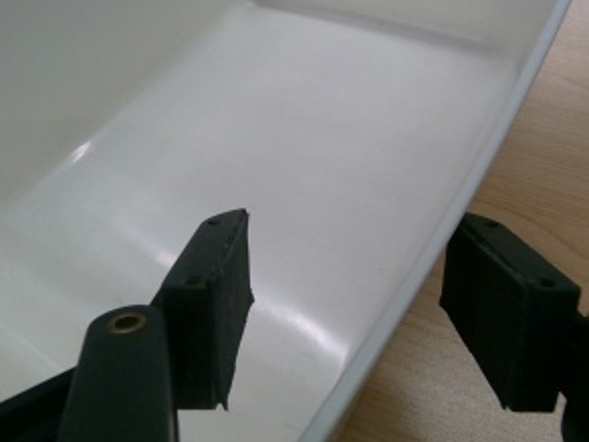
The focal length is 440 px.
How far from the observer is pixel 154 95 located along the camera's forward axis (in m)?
0.251

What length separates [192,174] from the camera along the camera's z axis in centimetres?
21.5

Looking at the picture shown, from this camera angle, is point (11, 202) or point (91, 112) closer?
point (11, 202)

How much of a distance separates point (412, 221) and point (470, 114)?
0.074 metres

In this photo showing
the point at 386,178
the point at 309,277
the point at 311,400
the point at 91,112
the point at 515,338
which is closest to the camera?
the point at 515,338

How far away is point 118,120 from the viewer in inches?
9.53

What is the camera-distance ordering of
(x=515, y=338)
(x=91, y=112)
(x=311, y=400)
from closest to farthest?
(x=515, y=338) < (x=311, y=400) < (x=91, y=112)

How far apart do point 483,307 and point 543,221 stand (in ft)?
0.383

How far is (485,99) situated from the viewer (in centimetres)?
22.3

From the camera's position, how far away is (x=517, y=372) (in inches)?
2.93

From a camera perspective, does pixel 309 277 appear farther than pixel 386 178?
No

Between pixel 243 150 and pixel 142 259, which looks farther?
pixel 243 150

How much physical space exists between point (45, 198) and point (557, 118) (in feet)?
0.832

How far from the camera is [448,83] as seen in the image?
233mm

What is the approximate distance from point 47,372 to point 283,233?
4.12 inches

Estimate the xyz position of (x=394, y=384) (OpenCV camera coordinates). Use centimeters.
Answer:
(3.4, 5.6, 14.8)

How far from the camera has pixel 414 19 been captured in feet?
0.841

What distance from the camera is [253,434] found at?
5.45 inches

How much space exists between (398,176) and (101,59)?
0.533ft

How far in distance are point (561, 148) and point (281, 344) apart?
6.14 inches

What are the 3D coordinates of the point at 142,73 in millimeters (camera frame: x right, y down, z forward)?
(-86, -83, 250)

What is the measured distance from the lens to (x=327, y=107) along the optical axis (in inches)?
9.14

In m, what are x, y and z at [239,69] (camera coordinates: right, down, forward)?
(-0.032, -0.089, 0.257)
